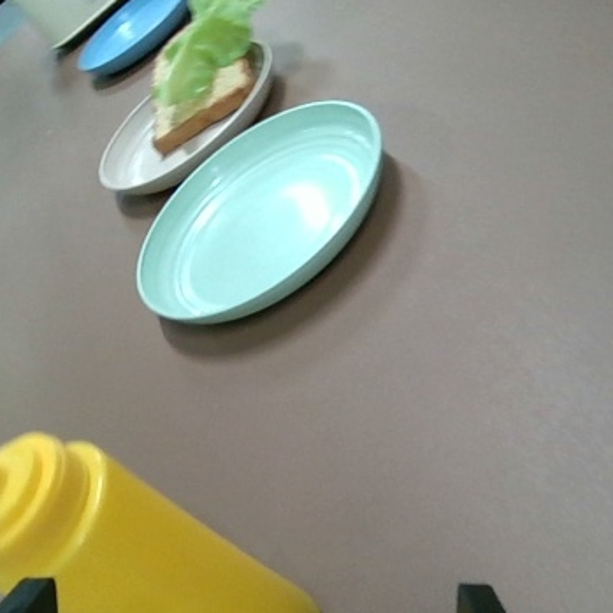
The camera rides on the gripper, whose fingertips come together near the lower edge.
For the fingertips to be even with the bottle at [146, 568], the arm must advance 0.030 m.
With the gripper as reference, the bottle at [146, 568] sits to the left.
